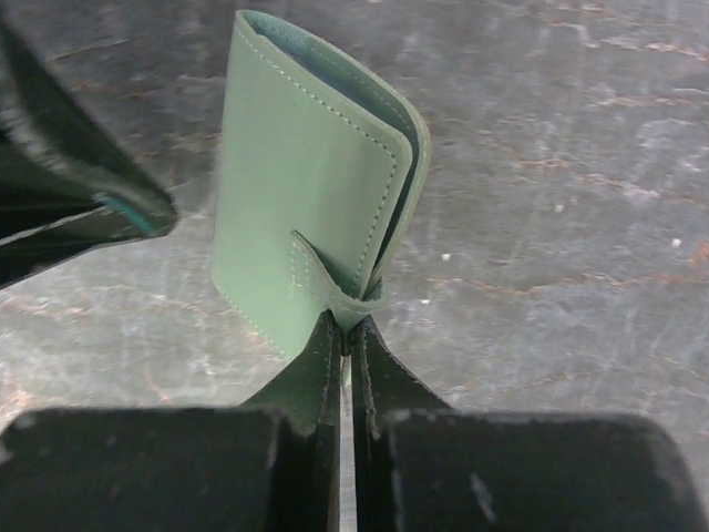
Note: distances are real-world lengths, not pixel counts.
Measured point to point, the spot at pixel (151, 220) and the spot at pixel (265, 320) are 5 cm apart.
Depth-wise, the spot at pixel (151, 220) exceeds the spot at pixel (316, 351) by 5 cm.
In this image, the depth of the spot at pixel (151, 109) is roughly 18 cm.
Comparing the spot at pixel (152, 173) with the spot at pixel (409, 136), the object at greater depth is the spot at pixel (152, 173).
